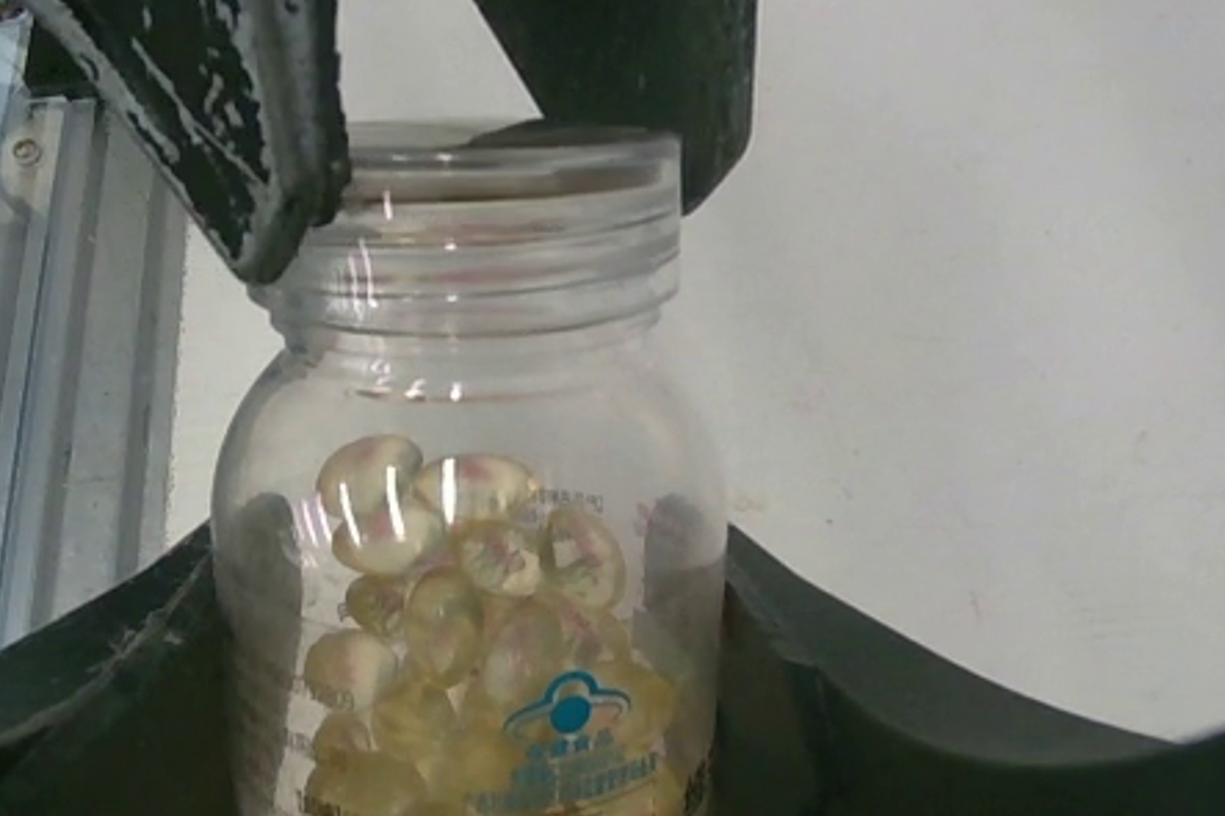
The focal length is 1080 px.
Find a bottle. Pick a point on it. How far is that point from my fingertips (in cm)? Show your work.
Where the fingertips would meet: at (475, 514), depth: about 14.9 cm
Bottle: at (471, 504), depth: about 8.7 cm
Forward = object depth - fingertip depth = 8.7 - 14.9 = -6.2 cm
Right of the fingertips: about 0.0 cm
Down from the fingertips: about -0.8 cm
Straight-line distance = sqrt(forward^2 + right^2 + down^2) = sqrt((-6.2)^2 + 0.0^2 + (-0.8)^2) = 6.3 cm
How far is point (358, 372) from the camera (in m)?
0.089
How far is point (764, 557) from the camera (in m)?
0.117
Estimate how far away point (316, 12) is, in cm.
7.2
